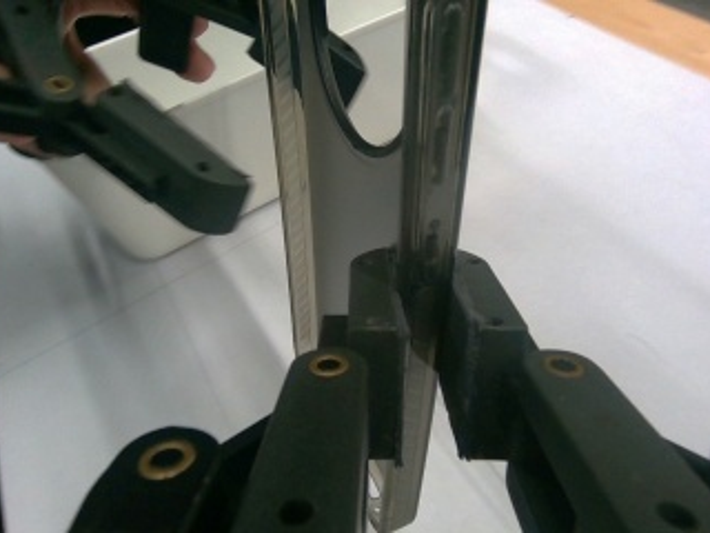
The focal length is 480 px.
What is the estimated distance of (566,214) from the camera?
0.284m

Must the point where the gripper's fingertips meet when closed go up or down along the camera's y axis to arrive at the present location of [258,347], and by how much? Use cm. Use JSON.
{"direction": "down", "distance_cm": 3.7}

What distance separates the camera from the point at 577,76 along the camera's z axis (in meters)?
0.357

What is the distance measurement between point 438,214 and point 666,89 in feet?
1.145

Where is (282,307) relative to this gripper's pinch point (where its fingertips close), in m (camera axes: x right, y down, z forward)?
(-0.053, 0.017, 0.164)

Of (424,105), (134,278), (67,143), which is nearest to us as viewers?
(424,105)

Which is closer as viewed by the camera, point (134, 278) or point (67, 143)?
point (67, 143)

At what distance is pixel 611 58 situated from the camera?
36.4 centimetres

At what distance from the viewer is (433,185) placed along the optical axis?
0.078 metres

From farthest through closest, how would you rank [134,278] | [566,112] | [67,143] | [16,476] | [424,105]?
[566,112] → [134,278] → [16,476] → [67,143] → [424,105]

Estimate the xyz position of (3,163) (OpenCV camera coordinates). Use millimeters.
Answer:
(-284, -84, 396)

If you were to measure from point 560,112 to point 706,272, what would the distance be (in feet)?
0.489

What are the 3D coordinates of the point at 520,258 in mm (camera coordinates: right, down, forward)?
(94, -4, 271)

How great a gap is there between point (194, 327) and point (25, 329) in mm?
109

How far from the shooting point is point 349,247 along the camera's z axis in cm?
13.1

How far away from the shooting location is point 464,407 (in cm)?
7.9

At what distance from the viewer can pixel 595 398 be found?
6.3 centimetres

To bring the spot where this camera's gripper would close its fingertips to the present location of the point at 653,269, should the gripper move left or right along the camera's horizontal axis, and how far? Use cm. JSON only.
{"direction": "right", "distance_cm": 14.9}

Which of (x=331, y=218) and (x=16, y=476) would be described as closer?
(x=331, y=218)

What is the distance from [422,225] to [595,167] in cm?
26.7

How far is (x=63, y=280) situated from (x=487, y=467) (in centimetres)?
27.8

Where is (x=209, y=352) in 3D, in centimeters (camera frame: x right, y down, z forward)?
(-7.9, 4.7, 26.6)

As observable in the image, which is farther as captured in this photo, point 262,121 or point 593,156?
point 593,156

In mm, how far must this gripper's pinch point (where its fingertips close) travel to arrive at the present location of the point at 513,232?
191

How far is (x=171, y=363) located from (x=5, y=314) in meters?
0.126

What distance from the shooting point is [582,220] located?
27.9 centimetres

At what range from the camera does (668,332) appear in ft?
0.763
